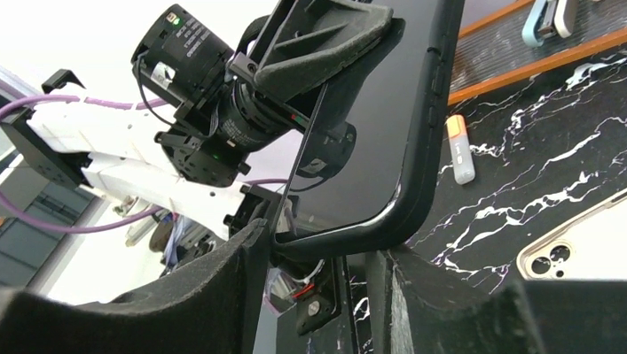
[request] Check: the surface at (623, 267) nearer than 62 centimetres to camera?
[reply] yes
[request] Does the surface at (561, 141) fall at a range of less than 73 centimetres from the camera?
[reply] yes
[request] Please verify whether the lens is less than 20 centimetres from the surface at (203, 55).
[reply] no
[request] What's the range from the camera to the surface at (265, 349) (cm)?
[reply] 52.1 centimetres
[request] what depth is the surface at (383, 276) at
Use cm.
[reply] 9.3 centimetres
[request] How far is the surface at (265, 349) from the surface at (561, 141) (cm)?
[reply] 44.1 centimetres
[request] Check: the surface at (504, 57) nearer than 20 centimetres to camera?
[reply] no
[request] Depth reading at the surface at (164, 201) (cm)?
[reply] 48.4 centimetres
